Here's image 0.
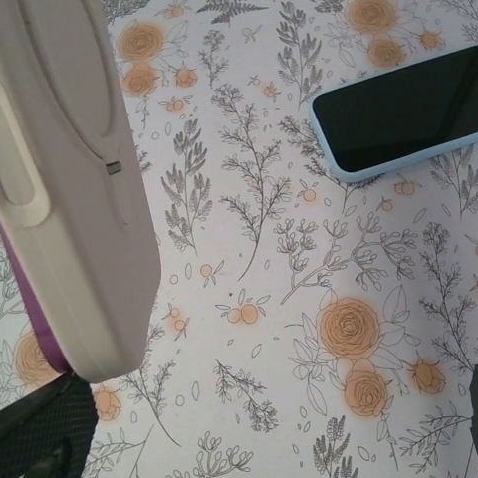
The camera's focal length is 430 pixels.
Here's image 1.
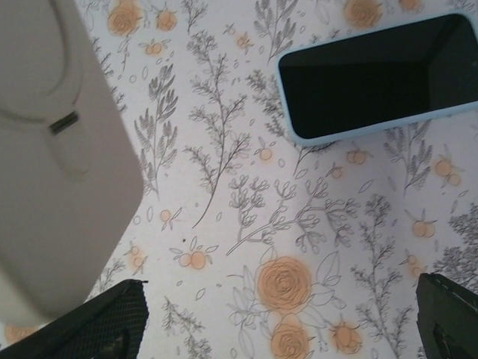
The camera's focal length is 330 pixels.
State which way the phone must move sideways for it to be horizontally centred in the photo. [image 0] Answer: left
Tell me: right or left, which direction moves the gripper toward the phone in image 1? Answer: right
